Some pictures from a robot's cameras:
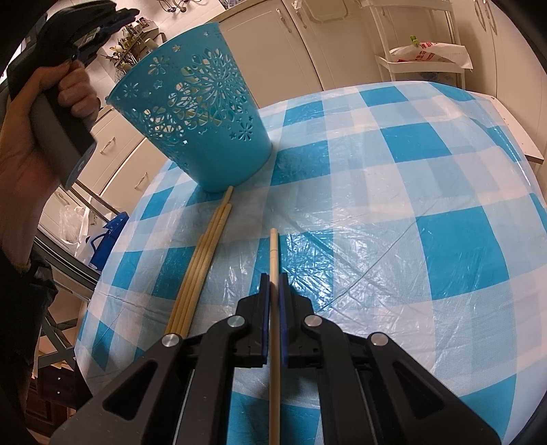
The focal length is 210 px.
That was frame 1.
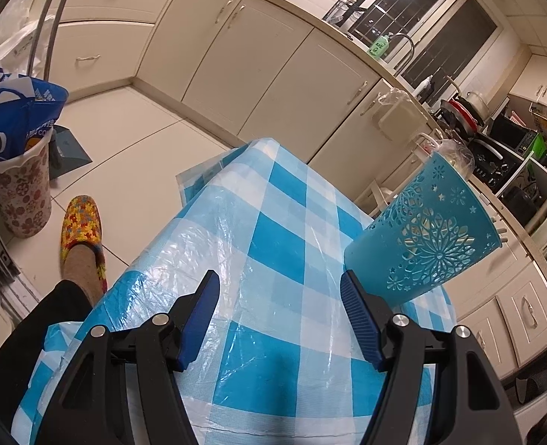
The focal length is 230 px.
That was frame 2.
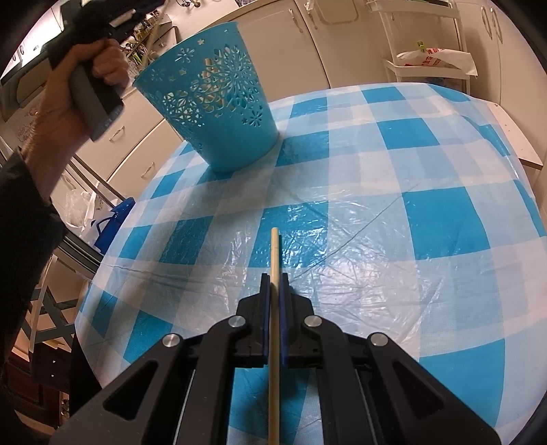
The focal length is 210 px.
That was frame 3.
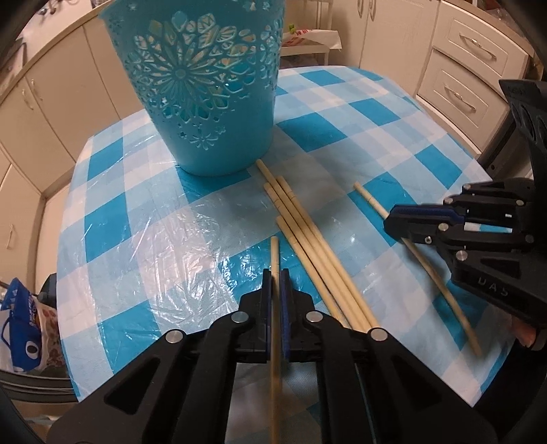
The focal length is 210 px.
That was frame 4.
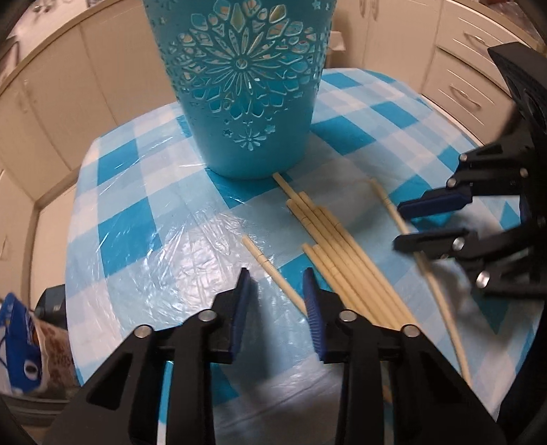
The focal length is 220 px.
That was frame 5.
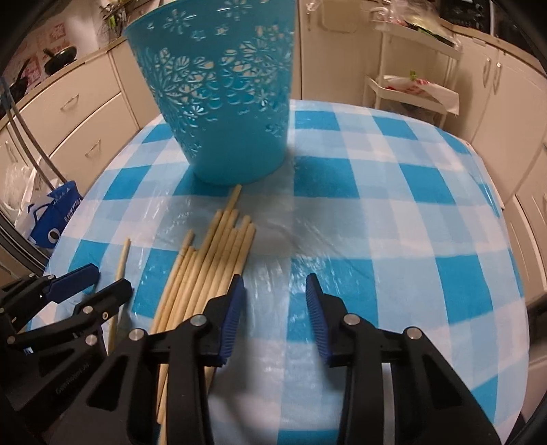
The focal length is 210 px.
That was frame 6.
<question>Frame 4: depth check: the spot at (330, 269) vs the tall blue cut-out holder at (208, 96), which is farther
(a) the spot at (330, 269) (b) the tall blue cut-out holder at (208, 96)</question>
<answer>(a) the spot at (330, 269)</answer>
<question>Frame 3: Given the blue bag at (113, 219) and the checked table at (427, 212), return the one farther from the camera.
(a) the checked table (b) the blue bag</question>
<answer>(b) the blue bag</answer>
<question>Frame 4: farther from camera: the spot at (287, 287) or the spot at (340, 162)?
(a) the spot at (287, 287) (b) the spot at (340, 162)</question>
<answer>(b) the spot at (340, 162)</answer>
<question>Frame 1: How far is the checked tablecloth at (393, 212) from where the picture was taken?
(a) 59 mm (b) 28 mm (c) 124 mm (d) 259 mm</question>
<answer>(c) 124 mm</answer>
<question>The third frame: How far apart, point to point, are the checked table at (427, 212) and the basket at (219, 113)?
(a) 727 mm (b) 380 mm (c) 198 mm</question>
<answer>(c) 198 mm</answer>
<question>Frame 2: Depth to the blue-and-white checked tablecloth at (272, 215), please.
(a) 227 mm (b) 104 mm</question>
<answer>(a) 227 mm</answer>
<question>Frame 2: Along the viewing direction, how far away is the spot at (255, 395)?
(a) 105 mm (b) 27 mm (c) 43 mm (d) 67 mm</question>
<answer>(a) 105 mm</answer>
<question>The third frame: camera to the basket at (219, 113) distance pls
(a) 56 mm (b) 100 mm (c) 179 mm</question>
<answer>(c) 179 mm</answer>
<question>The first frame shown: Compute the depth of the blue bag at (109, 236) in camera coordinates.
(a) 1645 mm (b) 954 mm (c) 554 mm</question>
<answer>(c) 554 mm</answer>
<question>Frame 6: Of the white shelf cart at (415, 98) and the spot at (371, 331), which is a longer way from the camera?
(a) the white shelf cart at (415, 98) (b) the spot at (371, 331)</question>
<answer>(a) the white shelf cart at (415, 98)</answer>
